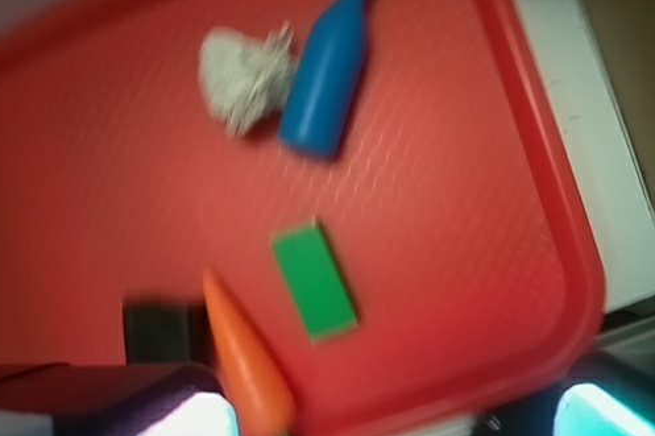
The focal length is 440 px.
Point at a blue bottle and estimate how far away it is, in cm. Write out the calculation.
Pixel: (324, 78)
Edge pixels: (304, 46), (362, 63)
Apparent size = sqrt((362 - 304)^2 + (63 - 46)^2) = 60 px
Real size: about 3.4 cm
Depth = focal length * real size / apparent size = 440 * 3.4 / 60 = 24.9 cm
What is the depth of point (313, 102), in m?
0.241
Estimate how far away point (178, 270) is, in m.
0.266
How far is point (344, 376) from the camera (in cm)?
26.4
